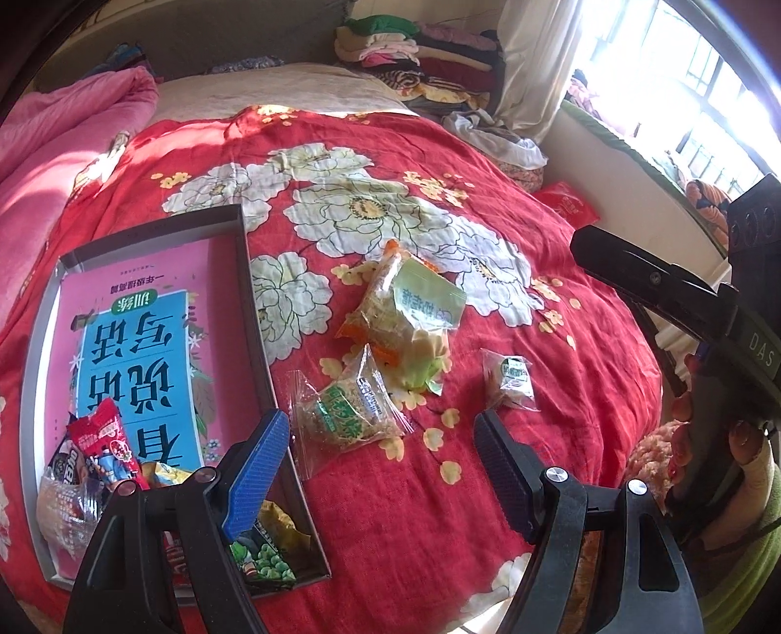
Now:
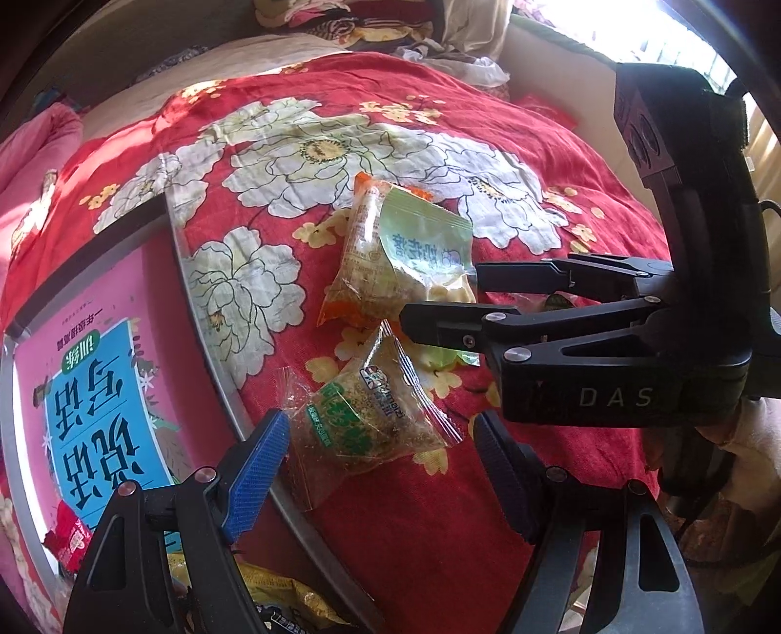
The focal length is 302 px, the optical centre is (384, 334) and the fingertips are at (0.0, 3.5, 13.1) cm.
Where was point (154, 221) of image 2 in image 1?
[223, 223]
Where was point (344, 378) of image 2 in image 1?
[344, 383]
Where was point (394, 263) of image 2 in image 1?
[398, 308]
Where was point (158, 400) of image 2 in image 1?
[201, 357]
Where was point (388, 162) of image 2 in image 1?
[414, 232]
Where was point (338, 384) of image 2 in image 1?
[340, 388]
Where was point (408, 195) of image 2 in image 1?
[421, 265]
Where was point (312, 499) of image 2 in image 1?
[308, 470]
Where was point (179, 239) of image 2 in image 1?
[246, 246]
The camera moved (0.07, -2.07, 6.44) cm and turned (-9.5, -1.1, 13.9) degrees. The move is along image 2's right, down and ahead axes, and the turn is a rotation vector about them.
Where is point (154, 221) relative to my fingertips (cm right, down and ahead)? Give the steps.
In image 1: (223, 223)
Lens distortion: too large to triangulate
Estimated depth ≈ 17.0 cm
Right of the camera ≈ -17.6 cm
Down from the camera ≈ -8.7 cm
Offset = (right, down, depth) - fingertips = (-17.6, -8.7, 17.0) - (0.0, 3.5, 13.1) = (-17.6, -12.2, 3.9) cm
Would closing now pinch that exact spot? no
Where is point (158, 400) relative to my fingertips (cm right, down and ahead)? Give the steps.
In image 1: (201, 357)
Lens distortion: too large to triangulate
Estimated depth ≈ 13.1 cm
Right of the camera ≈ -12.6 cm
Down from the camera ≈ 3.7 cm
Offset = (right, down, depth) - fingertips = (-12.6, 3.7, 13.1) - (0.0, 3.5, 13.1) = (-12.6, 0.2, 0.0) cm
Would closing now pinch that exact spot? no
